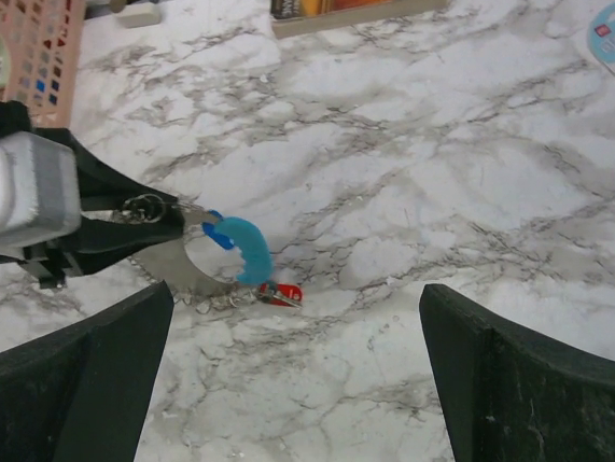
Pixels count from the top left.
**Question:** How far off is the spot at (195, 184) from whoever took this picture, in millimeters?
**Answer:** ~503 millimeters.

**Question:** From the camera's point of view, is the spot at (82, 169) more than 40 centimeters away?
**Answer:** No.

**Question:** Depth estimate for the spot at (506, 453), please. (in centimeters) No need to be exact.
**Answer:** ~9 centimeters.

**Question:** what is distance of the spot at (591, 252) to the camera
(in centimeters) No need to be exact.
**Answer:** ~38 centimeters.

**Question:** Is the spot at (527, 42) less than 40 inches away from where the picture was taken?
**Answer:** Yes.

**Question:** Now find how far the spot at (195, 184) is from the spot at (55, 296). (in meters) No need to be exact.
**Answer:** ~0.22 meters.

